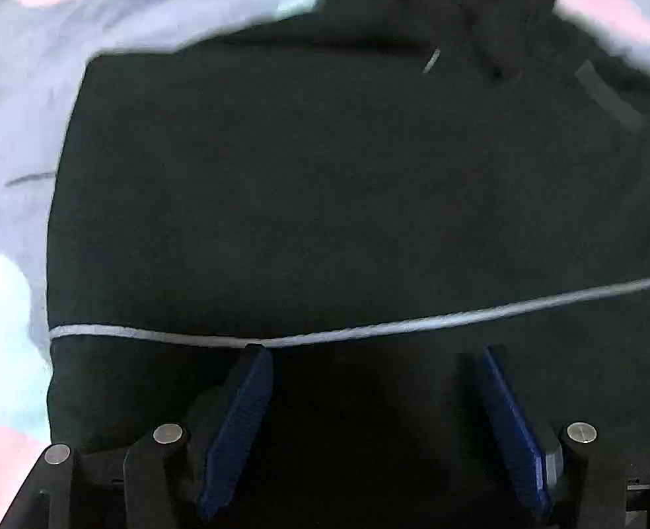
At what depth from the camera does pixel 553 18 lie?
8.97 inches

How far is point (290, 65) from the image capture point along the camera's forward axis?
0.193 meters

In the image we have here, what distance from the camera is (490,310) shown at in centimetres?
14.1

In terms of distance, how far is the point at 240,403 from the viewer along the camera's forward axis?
0.095 meters

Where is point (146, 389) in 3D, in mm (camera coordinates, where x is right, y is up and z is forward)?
(-57, -39, 116)

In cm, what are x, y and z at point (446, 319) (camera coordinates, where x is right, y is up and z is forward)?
(4.2, -1.9, 13.8)

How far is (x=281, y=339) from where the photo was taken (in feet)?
0.425

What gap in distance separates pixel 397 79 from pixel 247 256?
125 millimetres

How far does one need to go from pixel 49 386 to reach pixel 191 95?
0.140m

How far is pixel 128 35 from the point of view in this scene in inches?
9.03

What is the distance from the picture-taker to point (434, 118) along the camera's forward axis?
18.4 cm

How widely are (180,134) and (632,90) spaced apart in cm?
30.6

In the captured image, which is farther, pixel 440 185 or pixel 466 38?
pixel 466 38

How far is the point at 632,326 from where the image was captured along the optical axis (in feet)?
0.459

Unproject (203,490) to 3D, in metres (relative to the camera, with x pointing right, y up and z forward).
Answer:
(-0.025, -0.043, 0.068)

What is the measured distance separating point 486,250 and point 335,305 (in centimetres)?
6.5

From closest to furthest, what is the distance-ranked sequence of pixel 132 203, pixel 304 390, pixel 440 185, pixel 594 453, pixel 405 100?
pixel 594 453, pixel 304 390, pixel 132 203, pixel 440 185, pixel 405 100

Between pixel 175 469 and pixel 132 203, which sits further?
pixel 132 203

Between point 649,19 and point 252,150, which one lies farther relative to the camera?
point 649,19

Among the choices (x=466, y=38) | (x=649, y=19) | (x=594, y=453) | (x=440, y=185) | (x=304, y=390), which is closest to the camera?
(x=594, y=453)

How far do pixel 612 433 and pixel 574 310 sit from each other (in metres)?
0.054

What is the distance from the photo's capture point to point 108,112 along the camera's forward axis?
6.58 inches

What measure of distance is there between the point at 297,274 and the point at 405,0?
0.638 ft
